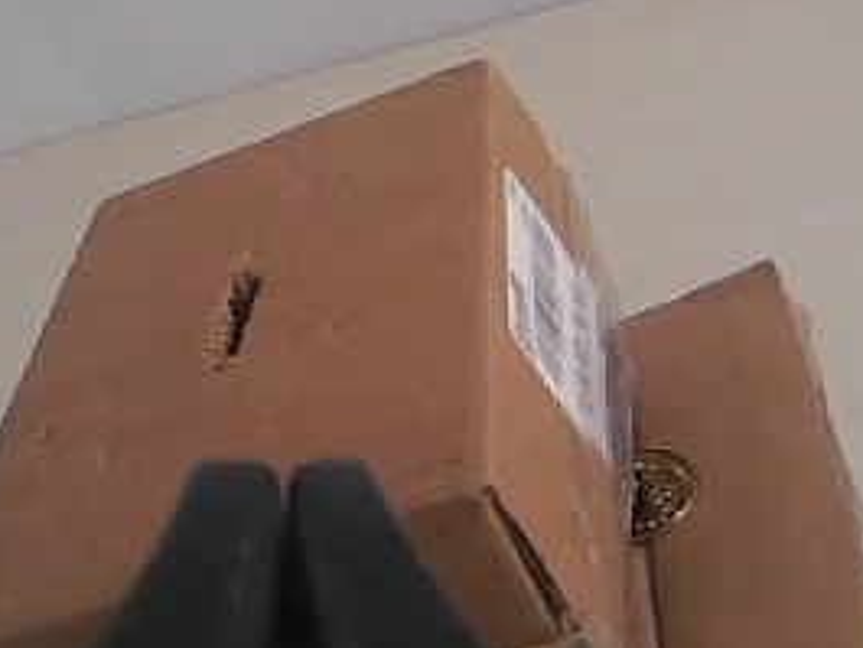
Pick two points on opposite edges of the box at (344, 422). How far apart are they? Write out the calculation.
True size ~ 20.8 cm
Edge pixels: (20, 387), (849, 478)
Apparent size = sqrt((849 - 20)**2 + (478 - 387)**2) = 834 px
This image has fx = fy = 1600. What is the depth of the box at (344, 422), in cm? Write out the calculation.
Distance = focal length * true size / apparent size = 1600 * 20.8 / 834 = 39.9 cm
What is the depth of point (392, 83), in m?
0.72
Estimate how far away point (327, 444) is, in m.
0.33
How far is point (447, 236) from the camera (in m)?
0.38
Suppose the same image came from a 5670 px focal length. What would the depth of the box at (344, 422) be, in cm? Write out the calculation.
Distance = focal length * true size / apparent size = 5670 * 20.8 / 834 = 141.4 cm
